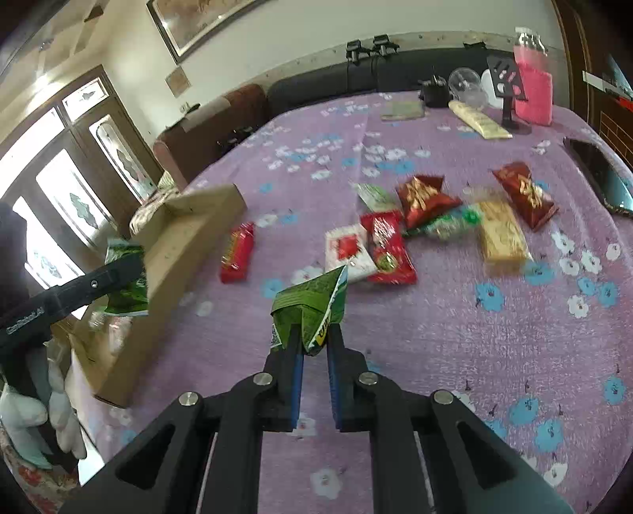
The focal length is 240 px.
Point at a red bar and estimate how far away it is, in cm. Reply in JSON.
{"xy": [237, 253], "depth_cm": 22.5}
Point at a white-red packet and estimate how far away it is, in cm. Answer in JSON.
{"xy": [348, 253], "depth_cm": 17.4}
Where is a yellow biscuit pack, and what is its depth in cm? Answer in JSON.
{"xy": [503, 233], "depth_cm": 14.1}
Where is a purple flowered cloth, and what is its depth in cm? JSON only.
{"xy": [435, 336], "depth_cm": 12.9}
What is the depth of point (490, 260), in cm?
13.8
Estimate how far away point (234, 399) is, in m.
0.06
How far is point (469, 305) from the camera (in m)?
0.13
